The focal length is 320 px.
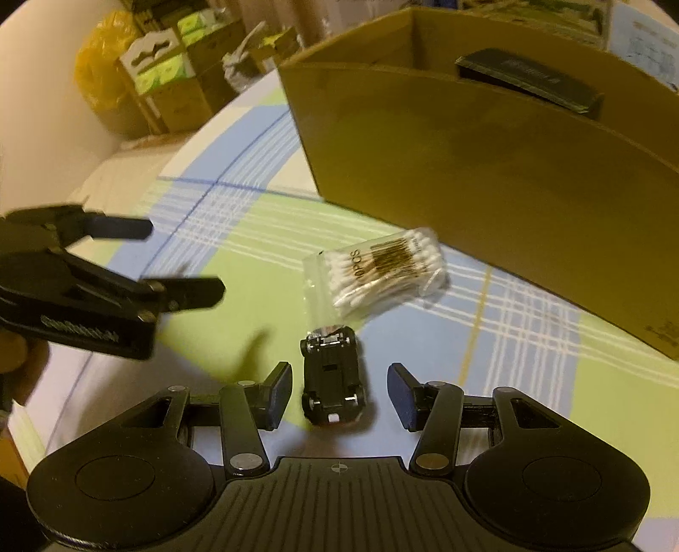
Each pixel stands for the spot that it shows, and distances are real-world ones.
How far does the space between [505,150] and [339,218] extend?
0.151 metres

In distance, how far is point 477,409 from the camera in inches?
3.27

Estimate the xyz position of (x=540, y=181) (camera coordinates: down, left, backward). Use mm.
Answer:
(-56, -100, -129)

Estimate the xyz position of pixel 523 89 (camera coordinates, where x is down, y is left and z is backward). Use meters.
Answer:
(-0.101, -0.091, -0.113)

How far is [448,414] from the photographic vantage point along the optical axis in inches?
3.01

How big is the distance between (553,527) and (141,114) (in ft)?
5.217

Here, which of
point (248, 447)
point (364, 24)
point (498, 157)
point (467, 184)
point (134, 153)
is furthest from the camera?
point (134, 153)

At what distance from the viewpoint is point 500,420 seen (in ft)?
0.227

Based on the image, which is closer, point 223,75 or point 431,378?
point 431,378

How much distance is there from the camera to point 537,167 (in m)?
0.124

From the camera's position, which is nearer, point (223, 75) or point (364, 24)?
point (364, 24)

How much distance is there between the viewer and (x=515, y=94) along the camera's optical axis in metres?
0.101

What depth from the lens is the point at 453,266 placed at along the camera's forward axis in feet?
0.699

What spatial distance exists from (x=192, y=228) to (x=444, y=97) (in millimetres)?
255

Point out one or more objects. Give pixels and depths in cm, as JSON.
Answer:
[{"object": "open cardboard box", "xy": [488, 170], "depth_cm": 14.5}, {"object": "dark flat packet", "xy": [530, 81], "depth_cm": 11.2}, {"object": "small black toy car", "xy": [333, 376], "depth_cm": 16.4}, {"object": "table", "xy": [488, 336], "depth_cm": 18.3}]

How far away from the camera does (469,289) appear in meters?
0.202

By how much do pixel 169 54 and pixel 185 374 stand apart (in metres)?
1.387

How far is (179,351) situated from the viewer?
0.215 meters
